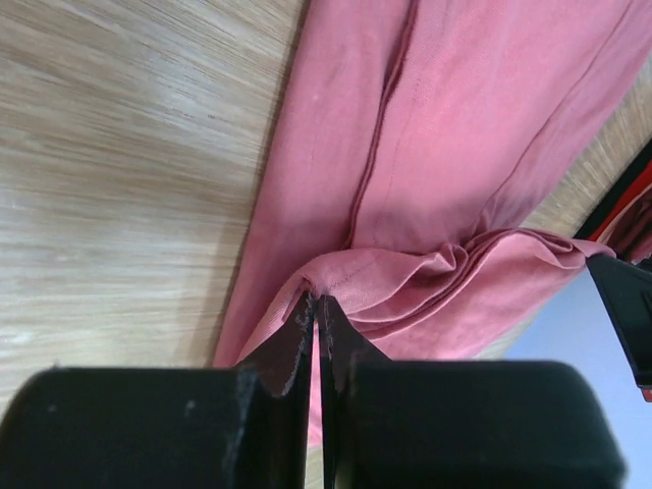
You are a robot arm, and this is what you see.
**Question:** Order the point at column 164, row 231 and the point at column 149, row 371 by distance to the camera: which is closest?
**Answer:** point at column 149, row 371

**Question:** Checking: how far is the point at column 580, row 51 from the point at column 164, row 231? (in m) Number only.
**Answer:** 0.254

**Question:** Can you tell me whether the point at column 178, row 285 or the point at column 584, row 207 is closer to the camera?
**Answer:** point at column 178, row 285

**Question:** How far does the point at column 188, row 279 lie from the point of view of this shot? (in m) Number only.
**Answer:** 0.158

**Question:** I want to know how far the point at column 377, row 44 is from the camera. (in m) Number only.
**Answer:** 0.143

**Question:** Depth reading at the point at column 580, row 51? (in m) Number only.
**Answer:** 0.235

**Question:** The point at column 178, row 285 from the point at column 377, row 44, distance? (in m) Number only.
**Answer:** 0.118

